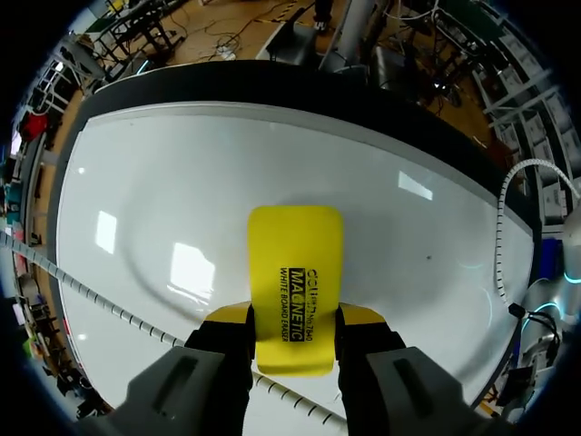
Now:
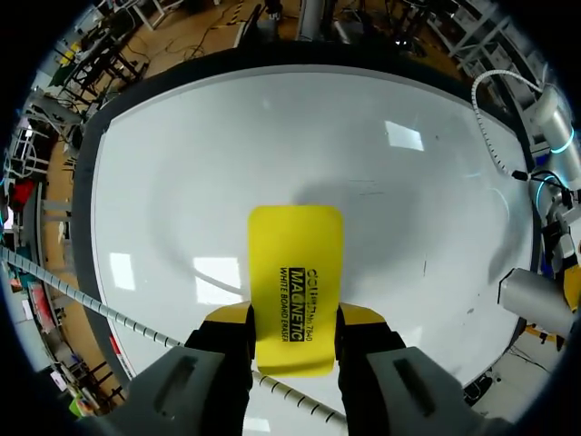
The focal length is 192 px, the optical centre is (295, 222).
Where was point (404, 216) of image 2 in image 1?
hidden
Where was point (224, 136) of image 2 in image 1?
[147, 198]
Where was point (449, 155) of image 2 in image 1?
[435, 284]
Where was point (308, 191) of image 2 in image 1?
[210, 300]
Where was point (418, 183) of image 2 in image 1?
hidden
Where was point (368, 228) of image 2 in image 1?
hidden
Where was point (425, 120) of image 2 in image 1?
[423, 229]
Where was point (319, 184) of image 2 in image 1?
[223, 298]
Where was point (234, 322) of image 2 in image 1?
on the gripper
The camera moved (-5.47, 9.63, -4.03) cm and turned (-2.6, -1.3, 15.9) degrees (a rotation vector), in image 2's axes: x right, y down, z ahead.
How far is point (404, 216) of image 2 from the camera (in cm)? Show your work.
Same point in image 1: hidden, so can't triangulate
Estimated depth ≈ 17.0 cm
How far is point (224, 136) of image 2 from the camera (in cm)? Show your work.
Same point in image 1: (147, 198)
Lens distortion: too large to triangulate
Estimated depth ≈ 17.2 cm
